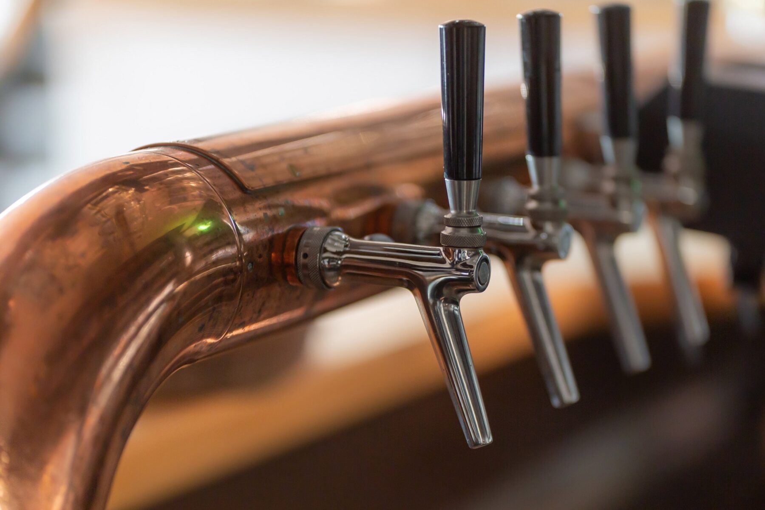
The estimate for the length of the tap lever located at (463, 129) is 11.9 centimeters.
The estimate for the length of the knurled chrome collar located at (312, 256) is 3.4 centimeters.
In reality, the tap lever located at (463, 129) is 2.0 centimeters wide.
From the knurled chrome collar located at (312, 256) to the tap lever located at (463, 129) it is 11.4 centimeters.
